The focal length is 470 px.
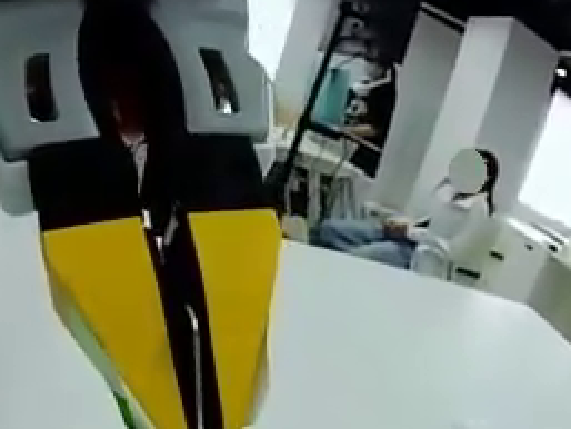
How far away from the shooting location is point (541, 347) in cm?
80.2

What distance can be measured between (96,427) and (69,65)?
0.261 metres

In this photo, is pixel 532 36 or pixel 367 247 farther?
pixel 532 36

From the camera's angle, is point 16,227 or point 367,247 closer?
point 16,227

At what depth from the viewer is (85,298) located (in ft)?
0.260

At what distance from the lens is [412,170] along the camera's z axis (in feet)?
15.560

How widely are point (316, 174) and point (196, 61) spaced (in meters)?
2.314

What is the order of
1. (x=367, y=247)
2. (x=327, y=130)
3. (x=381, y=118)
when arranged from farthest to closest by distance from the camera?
(x=381, y=118) → (x=367, y=247) → (x=327, y=130)

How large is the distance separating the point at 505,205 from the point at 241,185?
15.547ft

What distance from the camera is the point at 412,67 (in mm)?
4548

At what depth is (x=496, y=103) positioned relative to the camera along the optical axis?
3.940 metres

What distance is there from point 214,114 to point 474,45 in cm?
478.7

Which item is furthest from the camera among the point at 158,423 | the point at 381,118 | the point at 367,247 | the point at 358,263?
the point at 381,118

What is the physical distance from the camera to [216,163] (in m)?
0.107

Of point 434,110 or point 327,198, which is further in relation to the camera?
point 434,110

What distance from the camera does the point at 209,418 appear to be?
0.083 metres

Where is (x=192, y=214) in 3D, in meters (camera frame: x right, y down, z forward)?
(-0.019, 0.000, 0.097)

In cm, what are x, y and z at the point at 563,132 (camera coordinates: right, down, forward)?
(315.5, -111.0, 465.5)

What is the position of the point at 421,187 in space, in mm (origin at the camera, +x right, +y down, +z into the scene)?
(1346, -308, 4570)

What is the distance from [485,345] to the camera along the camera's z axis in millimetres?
693

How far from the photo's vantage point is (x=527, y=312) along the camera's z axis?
1.012 m

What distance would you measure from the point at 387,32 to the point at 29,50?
191.1cm

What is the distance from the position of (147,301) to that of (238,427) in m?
0.030
